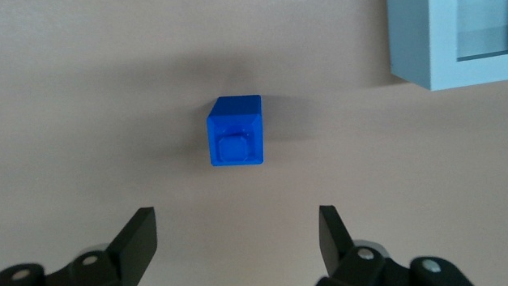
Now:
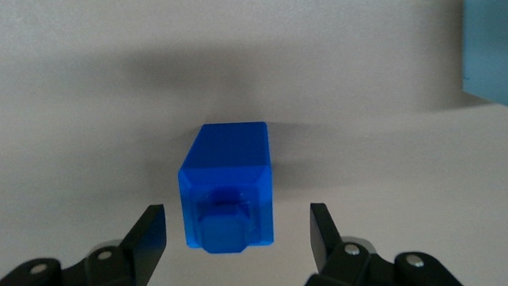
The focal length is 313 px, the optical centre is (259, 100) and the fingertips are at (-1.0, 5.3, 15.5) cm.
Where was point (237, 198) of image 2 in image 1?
[241, 131]
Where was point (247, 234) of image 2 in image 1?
[246, 151]
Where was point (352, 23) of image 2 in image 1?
[315, 29]
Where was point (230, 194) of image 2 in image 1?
[237, 129]
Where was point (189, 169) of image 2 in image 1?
[213, 116]
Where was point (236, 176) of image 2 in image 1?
[240, 119]
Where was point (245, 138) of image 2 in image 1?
[246, 101]
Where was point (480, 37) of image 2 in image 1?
[400, 38]
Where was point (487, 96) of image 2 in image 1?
[406, 78]
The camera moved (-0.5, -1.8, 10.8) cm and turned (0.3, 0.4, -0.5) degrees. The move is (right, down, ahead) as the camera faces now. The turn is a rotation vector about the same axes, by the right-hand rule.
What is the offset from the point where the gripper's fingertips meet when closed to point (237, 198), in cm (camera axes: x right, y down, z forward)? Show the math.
In image 1: (241, 131)
Lens distortion: small
Without the rotation = (241, 131) rotated by (-0.3, -0.4, 0.5) degrees = (239, 133)
Shift in y = 133 - 198 = -65 px
Pixels from centre = 133 - 100 = 33 px
Depth = (focal length * move down - pixels from centre * move ahead) / shift = (313 * (-1.8) - 33 * 10.8) / (-65) = (-563.4 - 356.4) / (-65) = -919.8 / (-65) = 14.2 cm
Right of the camera = (x - centre x) * depth / focal length = (237 - 259) * 14.2 / 313 = -1.0 cm
Down from the camera = (y - centre y) * depth / focal length = (198 - 100) * 14.2 / 313 = 4.4 cm
Offset = (right, down, depth) - fingertips = (-1.0, 4.4, 14.2) - (-1.0, 5.3, 15.5) = (0.0, -0.9, -1.3) cm
Between the fingers? maybe
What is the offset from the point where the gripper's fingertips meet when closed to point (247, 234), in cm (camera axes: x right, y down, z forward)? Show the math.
In image 1: (246, 151)
Lens distortion: small
Without the rotation = (246, 151) rotated by (-0.3, -0.4, 0.5) degrees = (243, 153)
Shift in y = 153 - 234 = -81 px
Pixels from centre = 153 - 100 = 53 px
Depth = (focal length * move down - pixels from centre * move ahead) / shift = (313 * (-1.8) - 53 * 10.8) / (-81) = (-563.4 - 572.4) / (-81) = -1135.8 / (-81) = 14.0 cm
Right of the camera = (x - centre x) * depth / focal length = (247 - 259) * 14.0 / 313 = -0.5 cm
Down from the camera = (y - centre y) * depth / focal length = (234 - 100) * 14.0 / 313 = 6.0 cm
Offset = (right, down, depth) - fingertips = (-0.5, 6.0, 14.0) - (-1.0, 5.3, 15.5) = (0.5, 0.7, -1.5) cm
Between the fingers? yes
